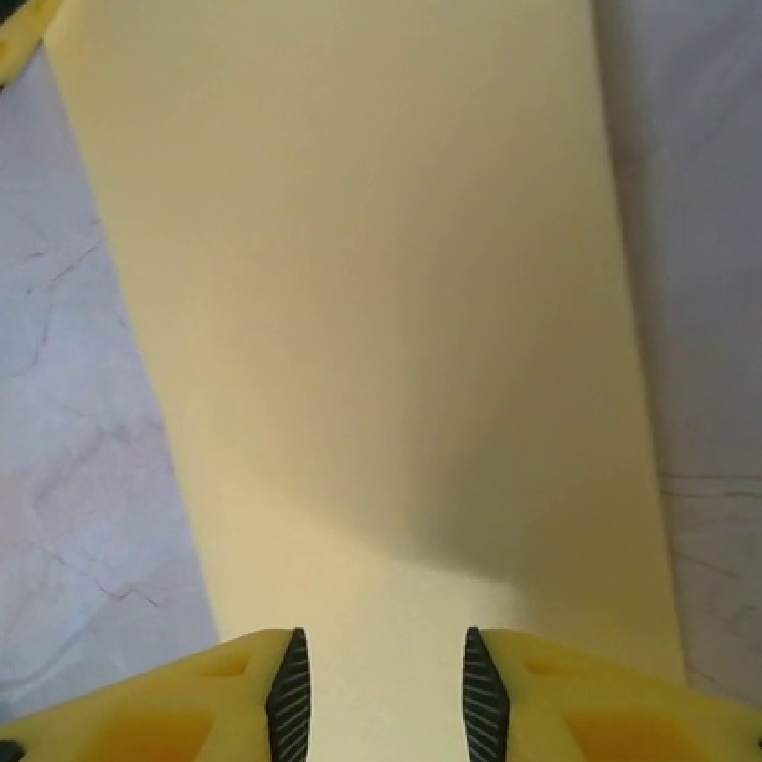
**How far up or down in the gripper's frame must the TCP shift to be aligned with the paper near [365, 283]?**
1.7 inches up.

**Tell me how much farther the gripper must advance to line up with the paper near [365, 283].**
~1.1 inches.

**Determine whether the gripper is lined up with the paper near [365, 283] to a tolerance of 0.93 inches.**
No.

